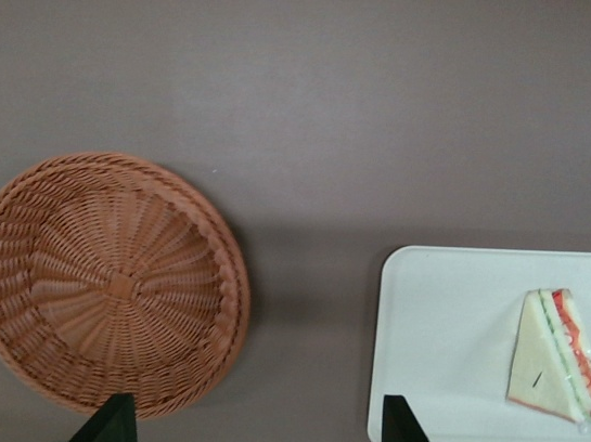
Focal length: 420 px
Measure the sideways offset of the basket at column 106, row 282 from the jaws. Left by 199 mm
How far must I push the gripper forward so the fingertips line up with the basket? 316 mm
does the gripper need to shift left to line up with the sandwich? Nope
